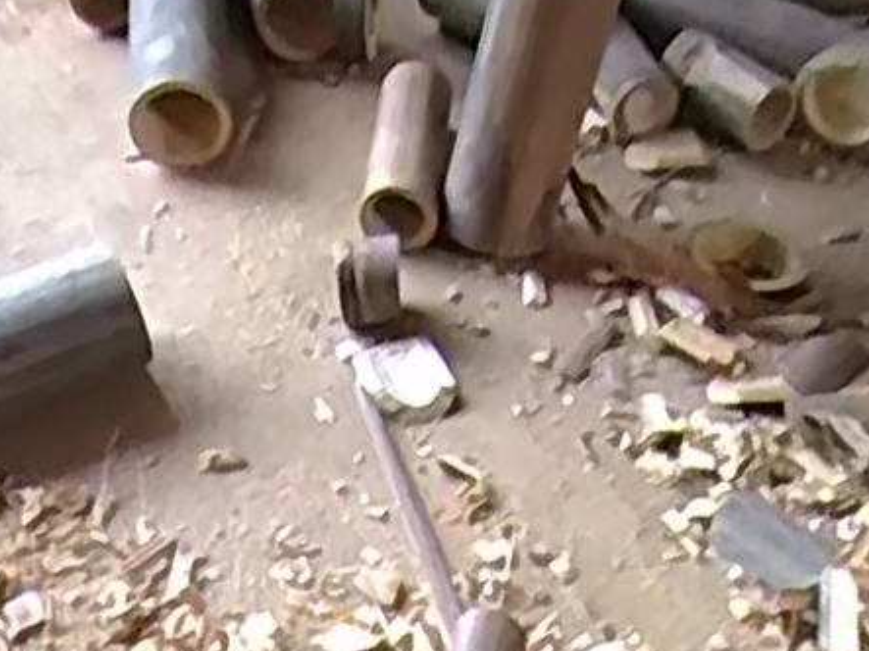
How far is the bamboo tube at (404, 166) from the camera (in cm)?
94.8
